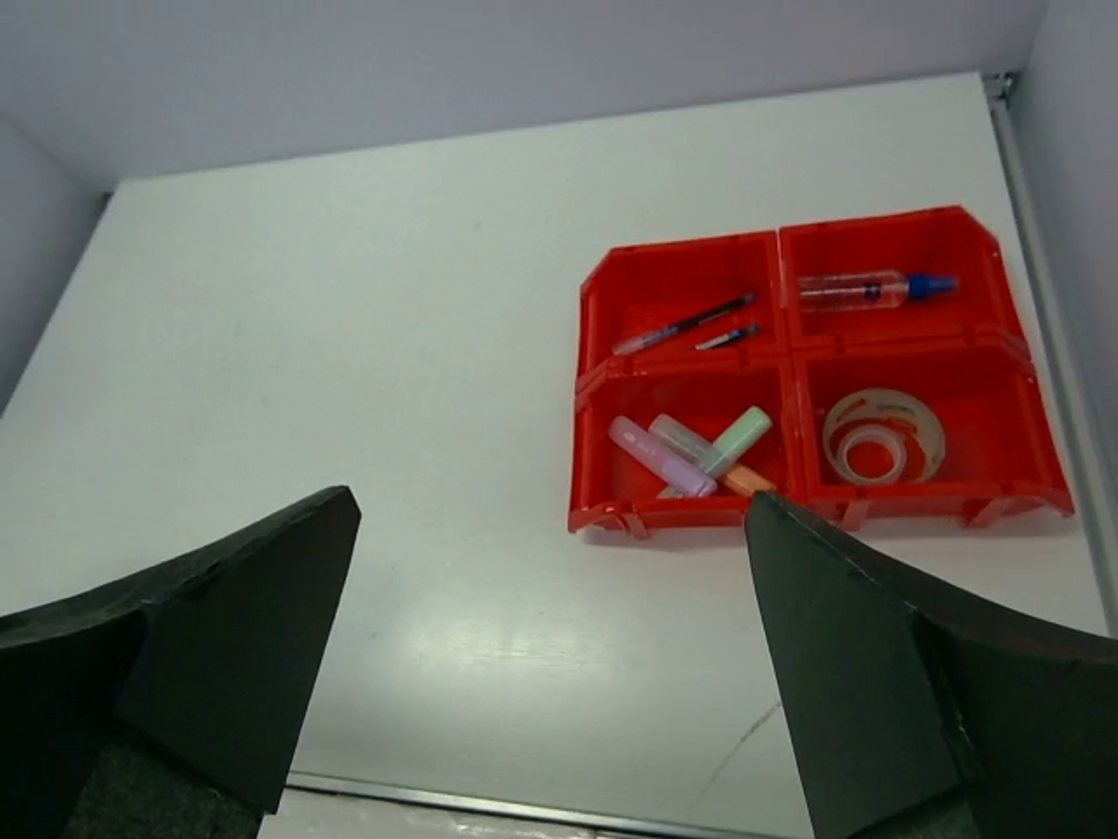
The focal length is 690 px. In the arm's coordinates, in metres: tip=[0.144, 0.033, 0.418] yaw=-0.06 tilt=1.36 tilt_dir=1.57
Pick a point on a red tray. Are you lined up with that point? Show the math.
Red tray: at (682, 362)
Where the gripper would land if lowered straight down: (707, 693)
Offset right in the picture ~ 0.005 m (as if seen from straight overhead; perspective puts the point's pixel left of the landing spot)
Offset up in the picture ~ 0.231 m
Picture right, in the arm's axes = (cos(yaw), sin(yaw)) = (cos(-0.06), sin(-0.06)) = (0.998, -0.060)
Picture up, in the arm's axes = (-sin(yaw), cos(yaw)) = (0.060, 0.998)
Move = offset right * picture right + offset up * picture up = 0.005 * (0.998, -0.060) + 0.231 * (0.060, 0.998) = (0.019, 0.230) m
Target = tip + move = (0.144, 0.033) + (0.019, 0.230) = (0.163, 0.263) m
Length of the move = sqrt(0.019**2 + 0.230**2) = 0.231 m
Lined up (within 0.02 m)? 0.231 >= 0.02, so no
